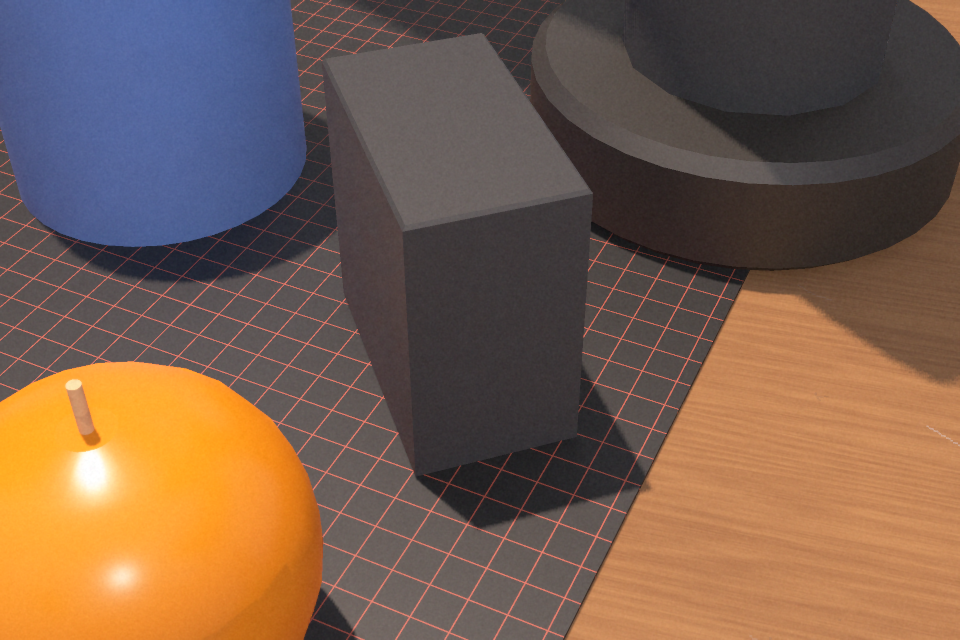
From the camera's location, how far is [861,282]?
0.344 m

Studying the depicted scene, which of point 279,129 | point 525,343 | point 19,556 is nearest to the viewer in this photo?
point 19,556

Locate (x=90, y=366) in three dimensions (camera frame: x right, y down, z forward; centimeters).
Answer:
(-7.0, 0.8, 22.9)

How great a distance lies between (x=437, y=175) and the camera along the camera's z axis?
0.839 ft

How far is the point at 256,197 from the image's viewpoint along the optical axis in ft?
1.185

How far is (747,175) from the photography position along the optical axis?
32.3cm

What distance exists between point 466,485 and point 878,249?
0.449ft

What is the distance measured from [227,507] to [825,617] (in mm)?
128

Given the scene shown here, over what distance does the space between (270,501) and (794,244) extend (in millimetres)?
176

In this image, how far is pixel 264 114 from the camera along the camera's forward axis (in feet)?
1.148

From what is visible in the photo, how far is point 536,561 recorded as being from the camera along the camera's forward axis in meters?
0.271

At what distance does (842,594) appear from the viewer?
0.874 feet

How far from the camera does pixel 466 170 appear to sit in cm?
25.7

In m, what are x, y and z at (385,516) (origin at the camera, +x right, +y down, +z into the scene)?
(-0.021, 0.043, 0.281)

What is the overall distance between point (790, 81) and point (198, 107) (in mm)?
155

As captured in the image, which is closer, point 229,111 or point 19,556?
point 19,556

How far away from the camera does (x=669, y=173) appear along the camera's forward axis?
329mm

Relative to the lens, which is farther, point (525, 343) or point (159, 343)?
point (159, 343)

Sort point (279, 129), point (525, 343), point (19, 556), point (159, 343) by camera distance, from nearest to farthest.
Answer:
1. point (19, 556)
2. point (525, 343)
3. point (159, 343)
4. point (279, 129)

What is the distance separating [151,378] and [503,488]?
9.4 centimetres

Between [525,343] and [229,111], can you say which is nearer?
[525,343]

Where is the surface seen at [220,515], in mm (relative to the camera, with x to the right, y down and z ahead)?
(-42, 32, 207)

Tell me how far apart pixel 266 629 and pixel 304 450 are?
0.087 metres
